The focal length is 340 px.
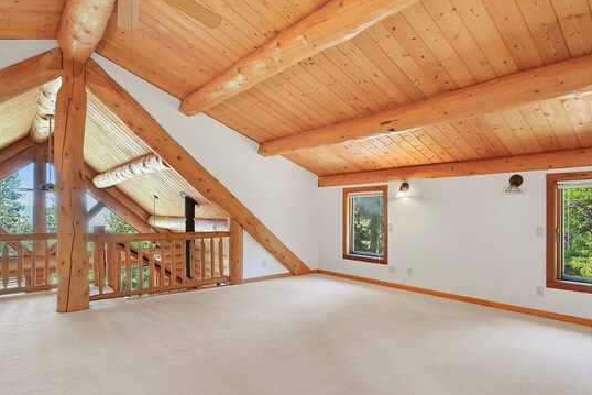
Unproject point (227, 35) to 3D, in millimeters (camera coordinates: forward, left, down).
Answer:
(3364, 645, -1538)

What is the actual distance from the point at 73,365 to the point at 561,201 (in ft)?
16.3

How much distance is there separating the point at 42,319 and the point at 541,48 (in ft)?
17.4

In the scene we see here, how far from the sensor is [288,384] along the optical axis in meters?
2.27

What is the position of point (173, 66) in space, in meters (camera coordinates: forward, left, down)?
(4.11, 1.40, -1.51)

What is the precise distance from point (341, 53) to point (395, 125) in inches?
39.1

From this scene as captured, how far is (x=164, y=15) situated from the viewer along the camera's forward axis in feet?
10.8

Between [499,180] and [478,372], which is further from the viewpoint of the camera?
[499,180]

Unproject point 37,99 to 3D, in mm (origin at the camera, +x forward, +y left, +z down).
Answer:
(5488, 3864, -1470)

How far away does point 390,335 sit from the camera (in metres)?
3.18

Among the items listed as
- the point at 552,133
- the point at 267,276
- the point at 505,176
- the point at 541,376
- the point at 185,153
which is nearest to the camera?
the point at 541,376

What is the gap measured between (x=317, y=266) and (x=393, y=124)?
3666 mm

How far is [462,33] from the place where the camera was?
266cm

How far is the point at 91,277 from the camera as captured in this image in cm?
698

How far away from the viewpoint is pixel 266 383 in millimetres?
2293

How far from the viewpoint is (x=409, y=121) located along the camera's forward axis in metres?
3.57

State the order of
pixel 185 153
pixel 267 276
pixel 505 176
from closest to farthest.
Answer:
pixel 505 176, pixel 185 153, pixel 267 276

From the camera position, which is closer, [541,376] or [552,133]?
[541,376]

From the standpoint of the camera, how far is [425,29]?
108 inches

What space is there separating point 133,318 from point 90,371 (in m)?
1.32

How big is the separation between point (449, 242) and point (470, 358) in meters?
2.24

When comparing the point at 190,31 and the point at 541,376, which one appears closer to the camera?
the point at 541,376

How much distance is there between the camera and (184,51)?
3773mm
